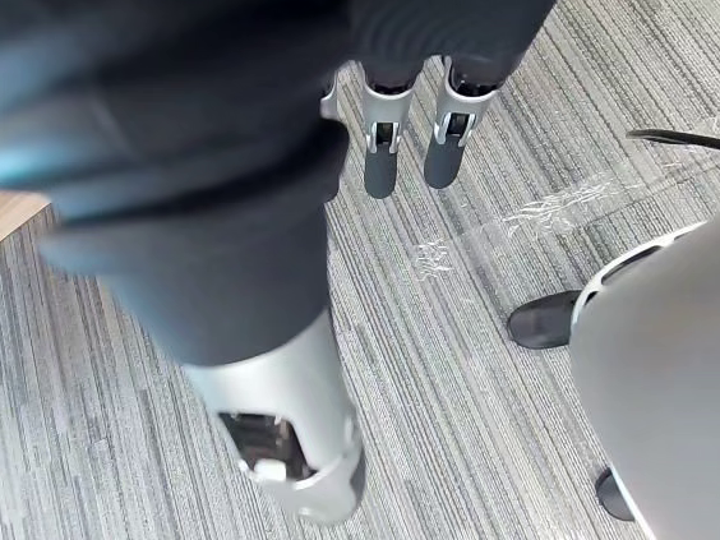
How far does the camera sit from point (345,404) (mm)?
74 mm
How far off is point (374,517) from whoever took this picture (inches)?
23.2 in
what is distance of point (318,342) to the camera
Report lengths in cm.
6.3 cm
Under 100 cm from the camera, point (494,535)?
Yes
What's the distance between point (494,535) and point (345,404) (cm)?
60.5 cm
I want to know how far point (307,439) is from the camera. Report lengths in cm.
6.9 cm
